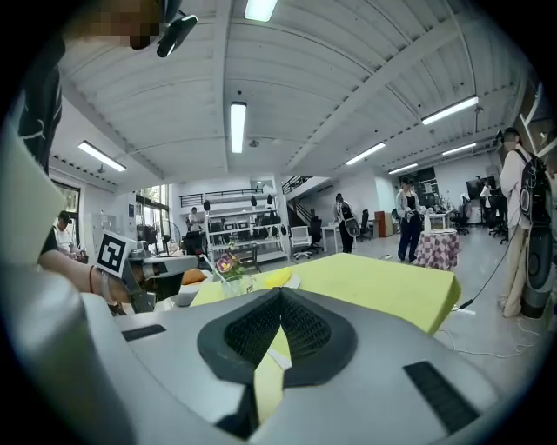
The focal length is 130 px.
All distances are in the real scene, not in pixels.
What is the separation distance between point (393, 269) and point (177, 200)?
9261 mm

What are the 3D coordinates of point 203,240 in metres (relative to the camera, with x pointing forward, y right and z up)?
(3.245, -2.107, -0.454)

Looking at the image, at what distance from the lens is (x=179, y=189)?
21.829 feet

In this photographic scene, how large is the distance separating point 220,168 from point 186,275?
3061mm

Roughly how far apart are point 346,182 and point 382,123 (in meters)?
3.171

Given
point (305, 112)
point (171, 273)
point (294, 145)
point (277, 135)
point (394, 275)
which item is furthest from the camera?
point (294, 145)

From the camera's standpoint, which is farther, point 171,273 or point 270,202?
point 270,202

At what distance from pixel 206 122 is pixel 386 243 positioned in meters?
5.459

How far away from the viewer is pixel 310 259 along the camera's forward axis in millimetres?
3448

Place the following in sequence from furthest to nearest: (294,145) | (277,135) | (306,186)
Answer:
1. (306,186)
2. (294,145)
3. (277,135)

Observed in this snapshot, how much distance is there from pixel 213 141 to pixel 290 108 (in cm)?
167.6

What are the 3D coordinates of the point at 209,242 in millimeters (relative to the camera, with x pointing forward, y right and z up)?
(2937, -1737, -470)

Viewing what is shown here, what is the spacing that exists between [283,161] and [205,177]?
7.942ft

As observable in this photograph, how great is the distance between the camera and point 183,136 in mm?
1923

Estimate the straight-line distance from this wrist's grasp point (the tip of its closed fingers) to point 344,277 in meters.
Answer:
0.462

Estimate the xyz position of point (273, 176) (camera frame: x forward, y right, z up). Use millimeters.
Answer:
(4167, -238, 1570)

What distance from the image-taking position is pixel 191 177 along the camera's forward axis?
334.4cm

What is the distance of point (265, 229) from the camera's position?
3.563 metres

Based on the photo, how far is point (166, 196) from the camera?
6415 mm

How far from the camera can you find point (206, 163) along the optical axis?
315.6 cm

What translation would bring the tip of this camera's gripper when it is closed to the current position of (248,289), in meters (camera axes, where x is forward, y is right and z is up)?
(0.216, -0.079, -0.124)

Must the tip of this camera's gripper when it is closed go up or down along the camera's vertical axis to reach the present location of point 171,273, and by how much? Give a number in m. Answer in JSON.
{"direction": "down", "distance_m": 0.034}

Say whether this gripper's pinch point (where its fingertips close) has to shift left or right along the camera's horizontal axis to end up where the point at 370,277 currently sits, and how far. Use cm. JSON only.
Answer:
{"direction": "right", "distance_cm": 33.7}

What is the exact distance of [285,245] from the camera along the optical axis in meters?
4.039

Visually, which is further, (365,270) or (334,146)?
(334,146)

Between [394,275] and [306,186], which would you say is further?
[306,186]

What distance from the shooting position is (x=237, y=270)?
410 mm
